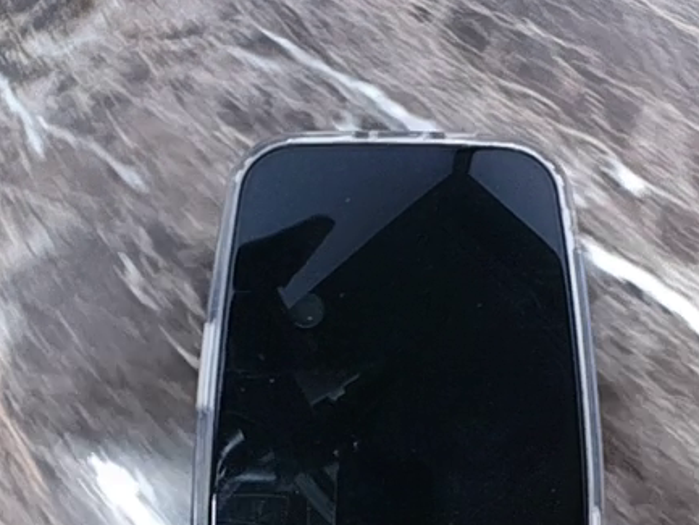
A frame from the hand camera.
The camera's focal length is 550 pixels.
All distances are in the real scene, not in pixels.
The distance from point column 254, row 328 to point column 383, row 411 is 3 cm.
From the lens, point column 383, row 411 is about 10 cm away.
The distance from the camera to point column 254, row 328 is 11 cm.
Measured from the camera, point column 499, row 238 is 11 cm away.
